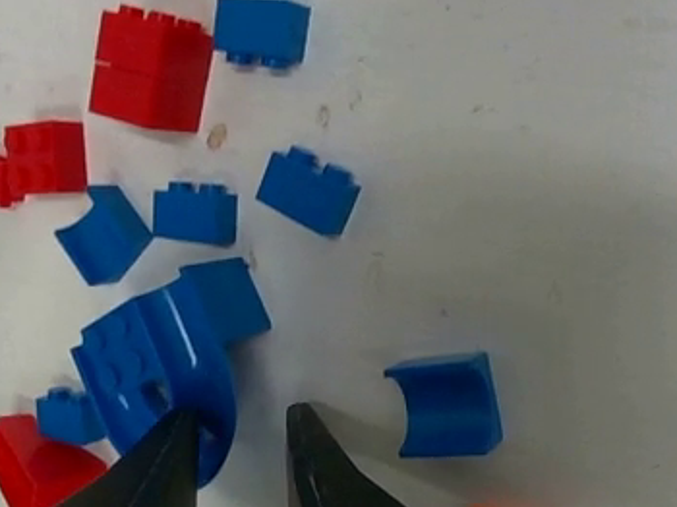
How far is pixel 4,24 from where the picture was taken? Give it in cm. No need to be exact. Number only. 18
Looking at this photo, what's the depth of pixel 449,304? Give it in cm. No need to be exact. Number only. 13
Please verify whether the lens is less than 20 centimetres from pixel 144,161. Yes.
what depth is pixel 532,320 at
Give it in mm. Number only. 127
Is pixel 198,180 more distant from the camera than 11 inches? No.
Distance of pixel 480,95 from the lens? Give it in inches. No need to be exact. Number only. 5
